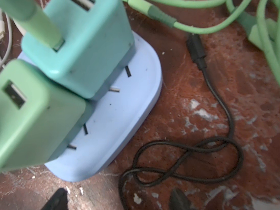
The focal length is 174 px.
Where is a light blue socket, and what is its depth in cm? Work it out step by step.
Location: (116, 128)
Endpoints: (68, 181), (155, 51)
Apparent size = √((155 − 68)² + (181 − 51)²) = 156 px
Actual size ≈ 8.9 cm
Depth = focal length × actual size ÷ apparent size = 174 × 8.9 ÷ 156 = 9.9 cm
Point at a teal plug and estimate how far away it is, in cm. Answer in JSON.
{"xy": [87, 37], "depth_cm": 6.3}
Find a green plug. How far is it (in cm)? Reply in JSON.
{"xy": [28, 115], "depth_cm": 6.4}
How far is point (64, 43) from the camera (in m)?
0.064
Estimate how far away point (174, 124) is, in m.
0.123
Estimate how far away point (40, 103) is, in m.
0.064
